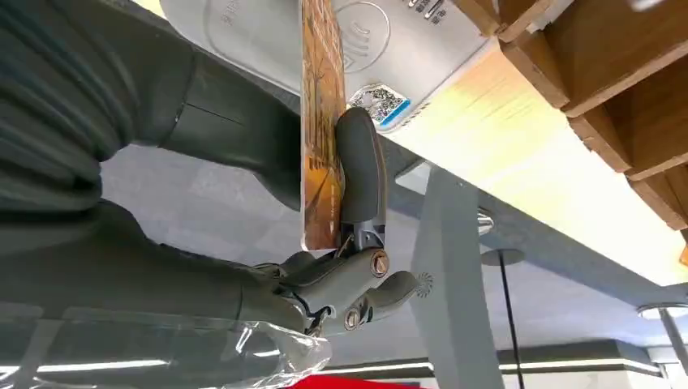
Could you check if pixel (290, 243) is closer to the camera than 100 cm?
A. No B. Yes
A.
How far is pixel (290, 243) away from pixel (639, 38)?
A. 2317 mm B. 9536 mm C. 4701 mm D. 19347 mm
A.
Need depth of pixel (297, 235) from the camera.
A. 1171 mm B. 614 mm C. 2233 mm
C.
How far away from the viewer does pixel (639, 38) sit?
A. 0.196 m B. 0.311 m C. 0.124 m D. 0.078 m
D.
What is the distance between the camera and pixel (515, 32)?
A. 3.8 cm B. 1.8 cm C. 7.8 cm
C.
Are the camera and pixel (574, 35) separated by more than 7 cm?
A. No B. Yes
B.
